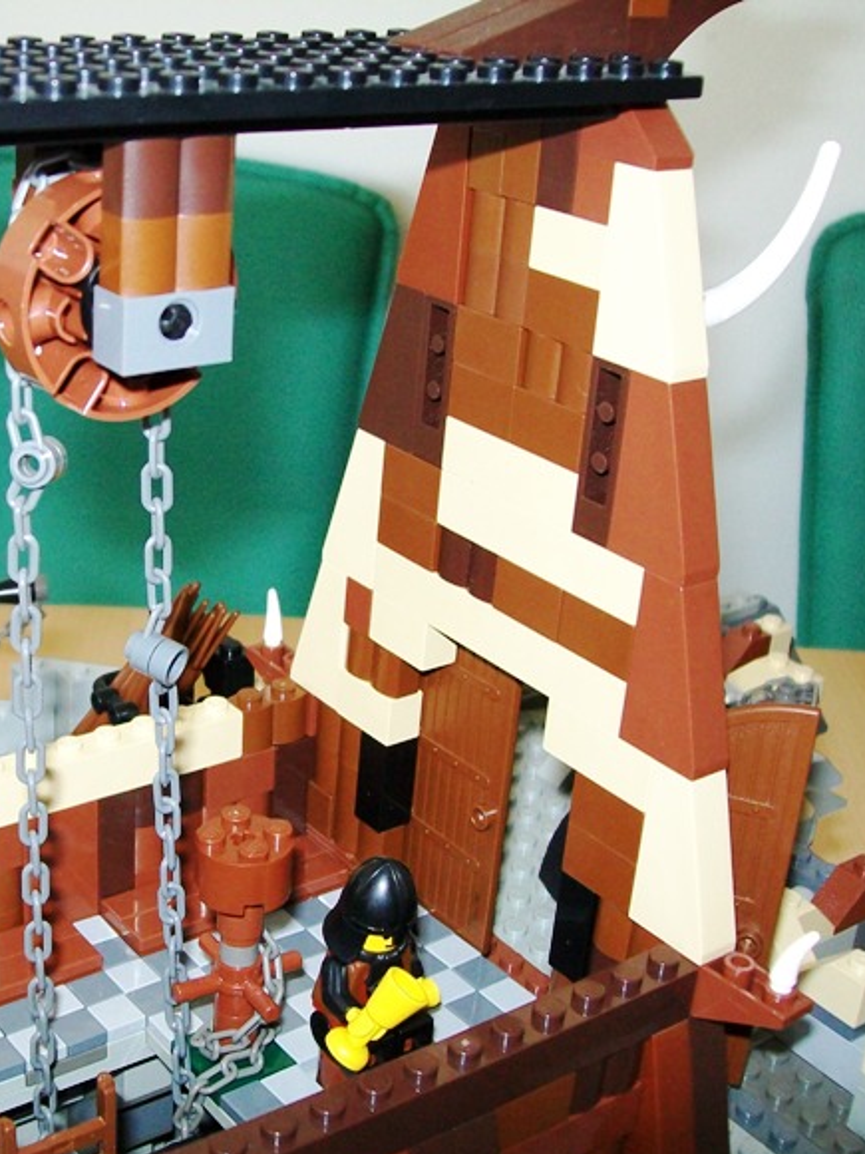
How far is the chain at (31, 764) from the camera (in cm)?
24.4
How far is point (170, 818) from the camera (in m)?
0.255
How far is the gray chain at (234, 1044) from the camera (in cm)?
28.0
